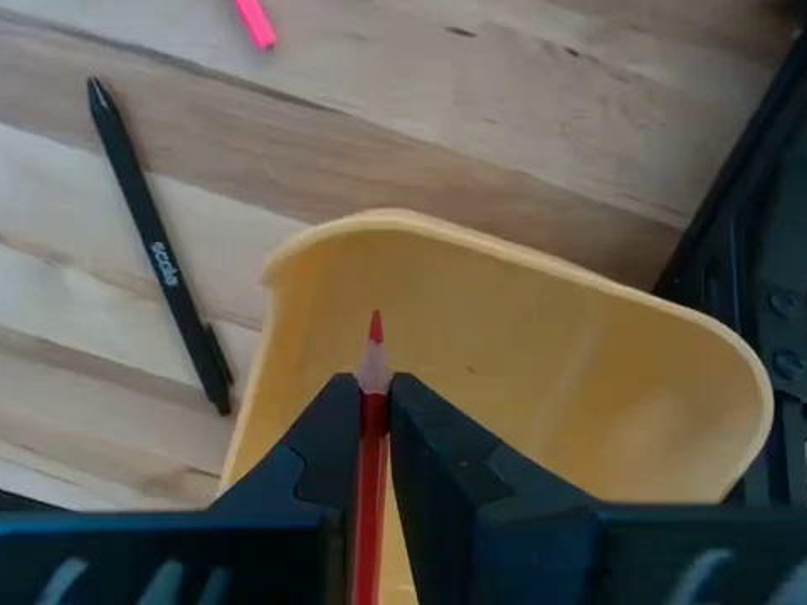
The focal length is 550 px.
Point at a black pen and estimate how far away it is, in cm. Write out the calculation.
Pixel: (202, 345)
Edge pixels: (89, 80), (229, 410)
Apparent size = √((229 − 89)² + (410 − 80)²) = 358 px
Real size ≈ 14.4 cm
Distance from the camera = focal length × real size ÷ apparent size = 550 × 14.4 ÷ 358 = 22.1 cm
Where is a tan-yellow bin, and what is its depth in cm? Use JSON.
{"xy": [579, 404], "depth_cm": 20.5}
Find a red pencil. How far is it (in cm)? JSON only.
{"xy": [374, 375], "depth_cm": 10.0}
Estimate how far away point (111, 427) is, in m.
0.259
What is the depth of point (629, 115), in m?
0.192
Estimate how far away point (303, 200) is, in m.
0.212
